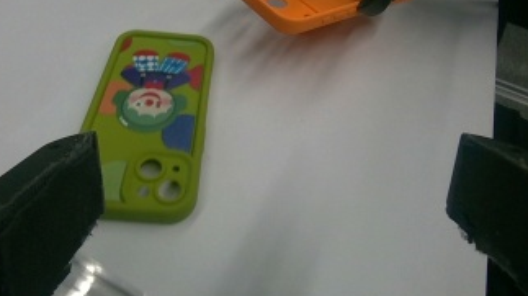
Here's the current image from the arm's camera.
The span of the green phone case near (147,108) from edge to edge is 74 millimetres.
The green phone case near (147,108) has a depth from the camera of 233 millimetres.
